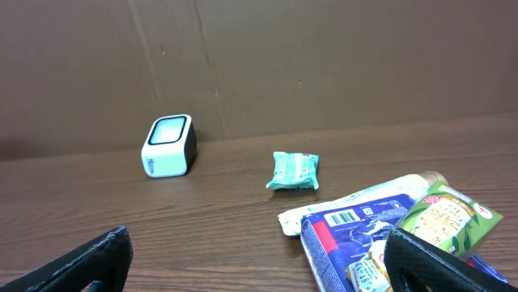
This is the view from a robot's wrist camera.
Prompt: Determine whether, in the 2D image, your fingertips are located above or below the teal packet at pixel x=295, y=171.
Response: In the 2D image, the fingertips are below the teal packet at pixel x=295, y=171.

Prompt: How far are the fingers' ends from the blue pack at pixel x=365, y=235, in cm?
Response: Around 18.6 cm to the blue pack at pixel x=365, y=235.

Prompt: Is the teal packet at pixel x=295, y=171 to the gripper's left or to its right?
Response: From what I can see, right.

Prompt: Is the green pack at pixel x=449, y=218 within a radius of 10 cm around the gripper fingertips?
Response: no

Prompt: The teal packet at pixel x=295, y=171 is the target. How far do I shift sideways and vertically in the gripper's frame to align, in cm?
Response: To line the gripper up with the teal packet at pixel x=295, y=171 in its own frame, it should move 6.0 cm to the right and 14.4 cm down.

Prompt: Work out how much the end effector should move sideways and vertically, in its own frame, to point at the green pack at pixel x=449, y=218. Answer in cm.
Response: The sideways and vertical offset from the gripper's axis to the green pack at pixel x=449, y=218 is 14.7 cm to the right and 6.2 cm down.

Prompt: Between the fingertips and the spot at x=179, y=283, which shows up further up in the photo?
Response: The fingertips are further up in the photo.

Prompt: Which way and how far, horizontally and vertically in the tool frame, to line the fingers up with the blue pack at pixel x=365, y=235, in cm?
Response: Aligning the claw with the blue pack at pixel x=365, y=235 in the gripper frame takes 10.0 cm to the right and 10.6 cm down.

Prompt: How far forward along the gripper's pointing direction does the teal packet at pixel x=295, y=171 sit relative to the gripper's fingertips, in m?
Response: The teal packet at pixel x=295, y=171 is 0.297 m ahead.

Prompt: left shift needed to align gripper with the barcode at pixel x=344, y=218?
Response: no

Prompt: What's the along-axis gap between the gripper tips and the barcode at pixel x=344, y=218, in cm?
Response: Estimated 14.4 cm.

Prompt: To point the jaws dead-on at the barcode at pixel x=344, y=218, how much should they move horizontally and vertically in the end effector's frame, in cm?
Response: The sideways and vertical offset from the gripper's axis to the barcode at pixel x=344, y=218 is 9.0 cm to the right and 11.0 cm down.

